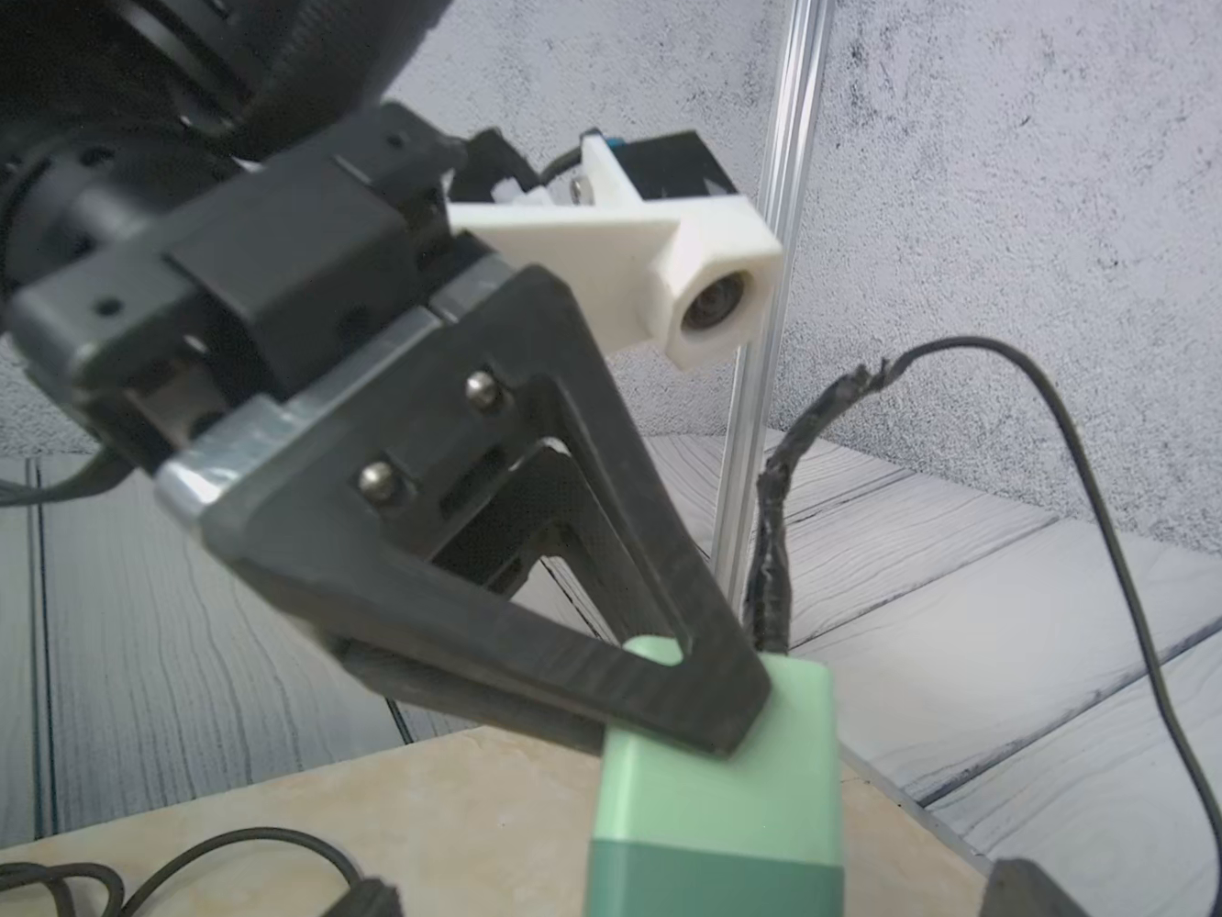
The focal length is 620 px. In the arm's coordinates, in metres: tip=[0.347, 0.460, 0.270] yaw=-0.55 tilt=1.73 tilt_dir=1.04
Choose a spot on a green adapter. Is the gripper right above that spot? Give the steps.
Green adapter: pixel (718, 836)
Going straight down, the gripper lands at: (669, 888)
Gap right in the picture ≈ 0.006 m
Gap up in the picture ≈ 0.003 m
Picture right, in the arm's axes = (cos(yaw), sin(yaw)) = (cos(-0.55), sin(-0.55)) = (0.853, -0.523)
Picture up, in the arm's axes = (-sin(yaw), cos(yaw)) = (0.523, 0.853)
Move = gap right · picture right + gap up · picture up = 0.006 · (0.853, -0.523) + 0.003 · (0.523, 0.853) = (0.007, -0.001) m
Goal = tip + move = (0.347, 0.460) + (0.007, -0.001) = (0.354, 0.459) m
Length of the move = √(0.007² + (-0.001)²) = 0.007 m
Lined up (within 0.02 m)? 0.007 < 0.02, so yes
